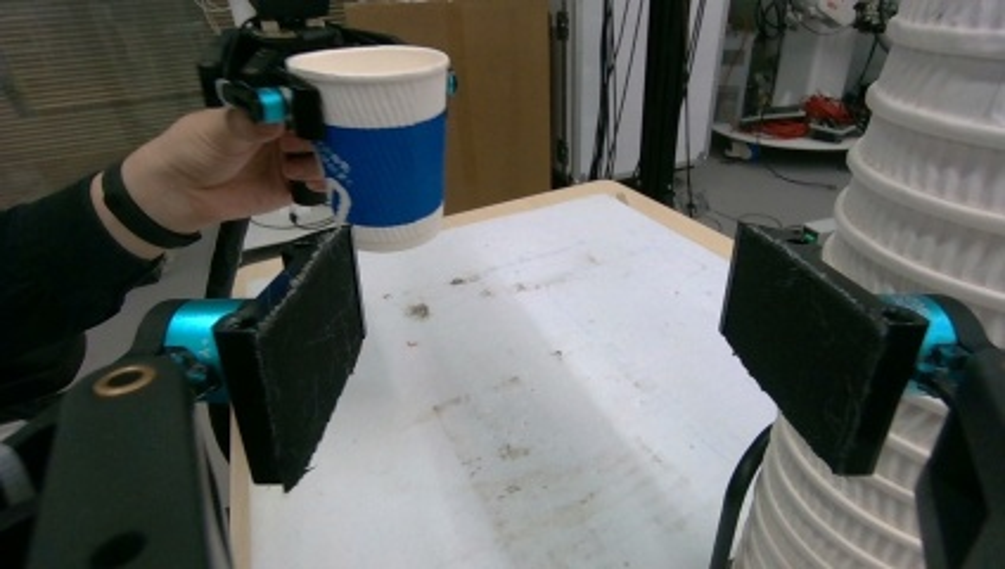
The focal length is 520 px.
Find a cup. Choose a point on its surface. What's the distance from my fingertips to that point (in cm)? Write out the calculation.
Where the fingertips would meet: at (542, 313), depth ~ 11.2 cm
Cup: at (382, 81), depth ~ 22.3 cm
Ahead = object depth - fingertip depth = 22.3 - 11.2 = 11.1 cm
Right of the fingertips ~ -6.1 cm
Down from the fingertips ~ -9.4 cm
Total distance = sqrt(ahead**2 + right**2 + down**2) = sqrt(11.1**2 + (-6.1)**2 + (-9.4)**2) = 15.8 cm
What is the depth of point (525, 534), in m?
0.31
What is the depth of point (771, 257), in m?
0.09
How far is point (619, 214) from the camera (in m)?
0.72
